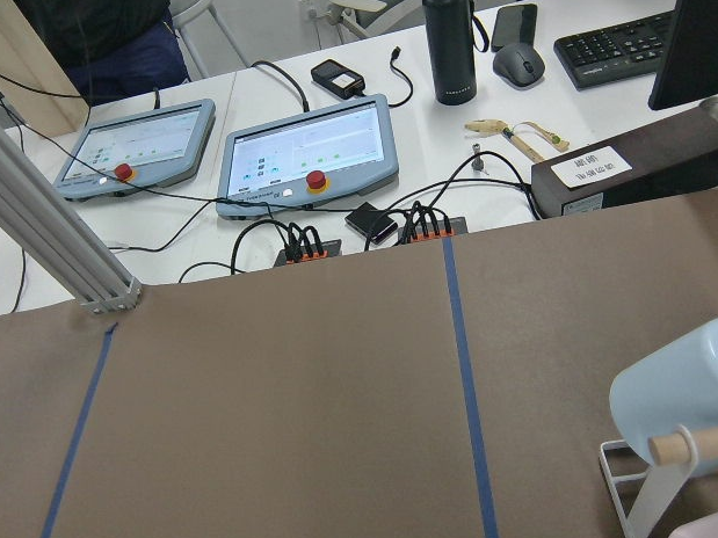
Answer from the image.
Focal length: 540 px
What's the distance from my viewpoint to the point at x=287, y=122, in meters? 0.947 m, roughly.
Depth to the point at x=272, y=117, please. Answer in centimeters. Its depth is about 102.5 cm.
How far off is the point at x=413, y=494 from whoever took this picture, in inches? Around 17.1 in.
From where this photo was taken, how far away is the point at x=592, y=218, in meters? I'd estimate 0.562 m.
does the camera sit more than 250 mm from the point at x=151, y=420 Yes
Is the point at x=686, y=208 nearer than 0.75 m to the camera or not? Yes
